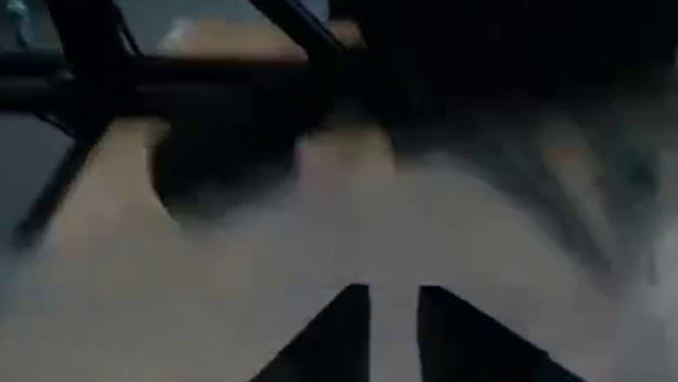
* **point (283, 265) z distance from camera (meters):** 0.354
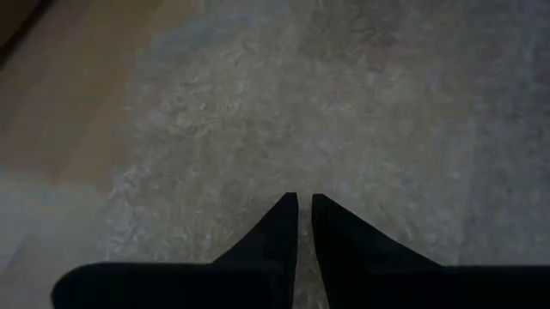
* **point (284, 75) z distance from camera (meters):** 0.134
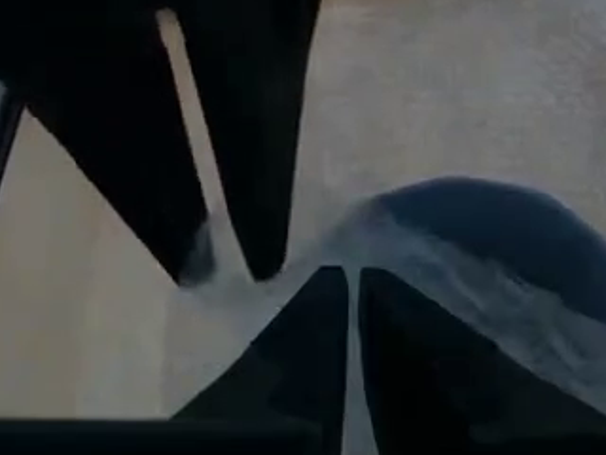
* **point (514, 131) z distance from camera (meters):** 0.330
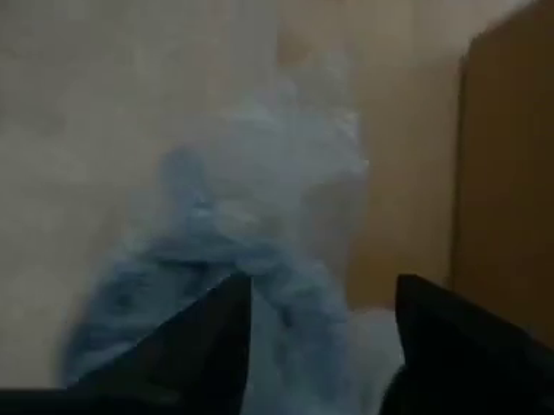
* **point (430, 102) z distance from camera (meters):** 0.291
